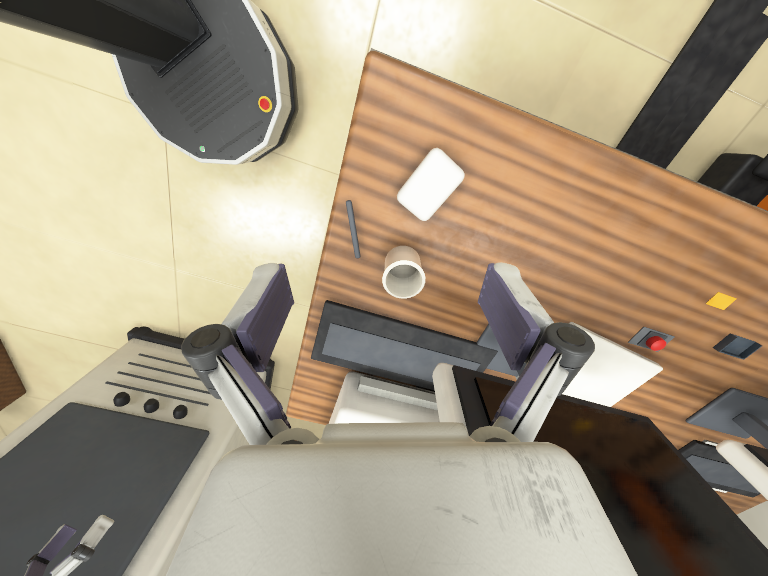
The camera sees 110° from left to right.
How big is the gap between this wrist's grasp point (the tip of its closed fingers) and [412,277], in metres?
0.532

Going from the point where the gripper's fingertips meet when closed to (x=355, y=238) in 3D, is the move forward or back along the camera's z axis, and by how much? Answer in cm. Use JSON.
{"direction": "forward", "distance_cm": 50.2}

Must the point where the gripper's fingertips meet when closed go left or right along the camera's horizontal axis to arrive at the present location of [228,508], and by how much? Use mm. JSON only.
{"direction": "left", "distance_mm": 27}

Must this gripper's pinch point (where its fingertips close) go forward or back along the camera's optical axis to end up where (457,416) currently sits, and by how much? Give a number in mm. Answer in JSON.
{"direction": "forward", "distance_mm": 358}

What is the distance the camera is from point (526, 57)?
105.9 cm

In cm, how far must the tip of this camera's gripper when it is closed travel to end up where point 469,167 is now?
52.8

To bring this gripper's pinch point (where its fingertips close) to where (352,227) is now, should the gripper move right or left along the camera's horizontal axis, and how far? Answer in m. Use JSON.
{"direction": "left", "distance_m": 0.074}

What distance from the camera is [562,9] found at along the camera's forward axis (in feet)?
3.249

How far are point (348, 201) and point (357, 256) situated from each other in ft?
0.430

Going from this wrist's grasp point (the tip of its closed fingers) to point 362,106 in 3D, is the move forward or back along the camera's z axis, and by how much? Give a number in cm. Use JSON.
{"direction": "forward", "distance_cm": 38.4}

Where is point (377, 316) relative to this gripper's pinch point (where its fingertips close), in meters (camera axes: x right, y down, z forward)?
(-0.019, 0.081, 0.607)

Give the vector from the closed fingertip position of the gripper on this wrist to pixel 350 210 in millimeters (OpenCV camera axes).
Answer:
(-77, -171, 470)

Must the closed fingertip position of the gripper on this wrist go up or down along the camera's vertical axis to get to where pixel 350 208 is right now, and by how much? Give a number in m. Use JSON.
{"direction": "up", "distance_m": 0.175}

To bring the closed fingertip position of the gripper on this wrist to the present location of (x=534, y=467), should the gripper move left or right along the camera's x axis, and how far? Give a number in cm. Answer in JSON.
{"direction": "right", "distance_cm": 2.6}

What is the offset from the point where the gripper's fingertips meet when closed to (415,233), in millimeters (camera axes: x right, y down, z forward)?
(73, -126, 504)

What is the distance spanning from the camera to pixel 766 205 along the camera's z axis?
1.040 m

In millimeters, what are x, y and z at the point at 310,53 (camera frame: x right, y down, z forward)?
(-292, -932, 1074)

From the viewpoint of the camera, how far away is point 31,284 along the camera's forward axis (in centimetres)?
165.3
